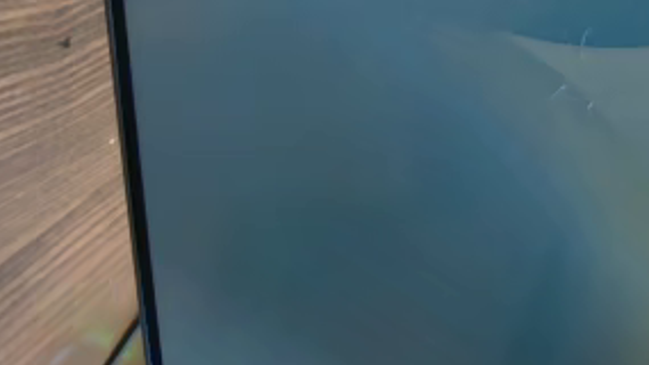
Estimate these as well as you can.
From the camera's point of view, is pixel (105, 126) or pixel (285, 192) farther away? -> pixel (105, 126)
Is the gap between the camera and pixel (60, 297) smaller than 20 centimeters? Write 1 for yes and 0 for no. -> 0
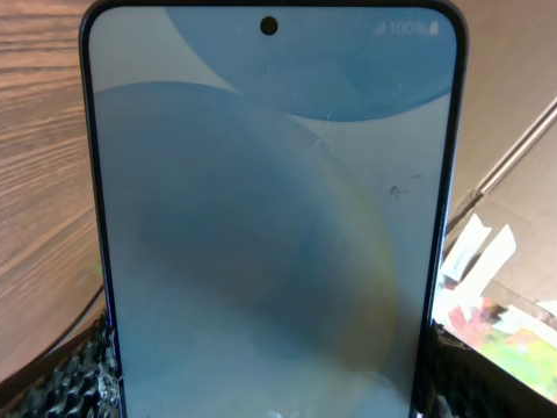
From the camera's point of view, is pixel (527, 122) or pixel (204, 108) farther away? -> pixel (527, 122)
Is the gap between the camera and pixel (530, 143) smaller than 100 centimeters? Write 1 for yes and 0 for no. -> 1
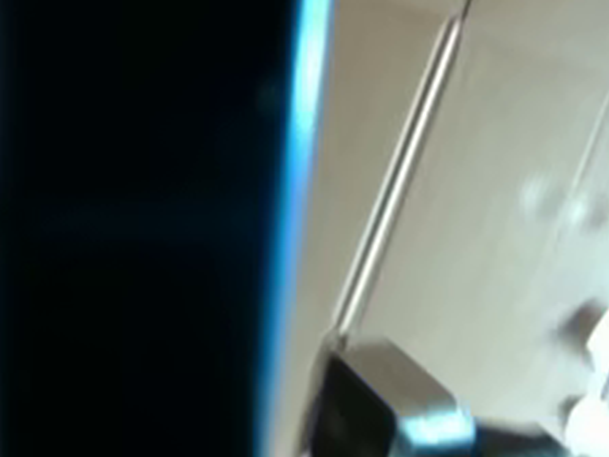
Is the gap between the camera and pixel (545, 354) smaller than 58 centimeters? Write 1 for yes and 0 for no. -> 0
